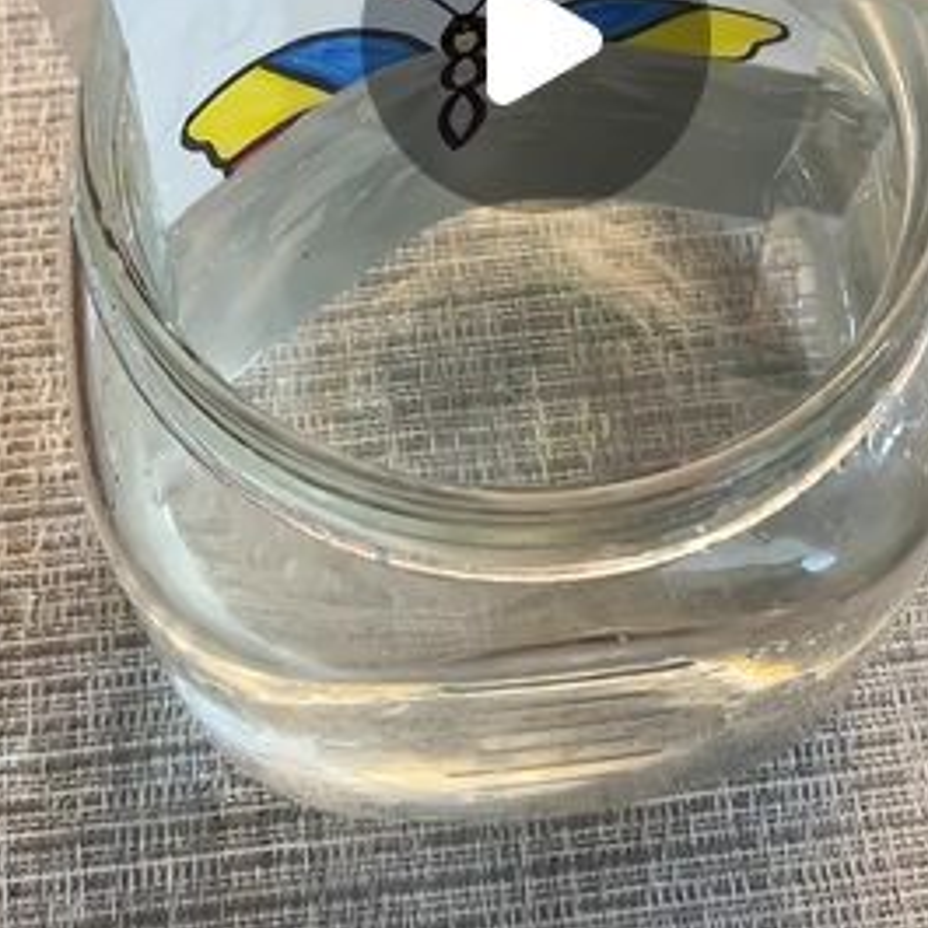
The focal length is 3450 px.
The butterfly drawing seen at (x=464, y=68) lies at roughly 0.64m from the camera.
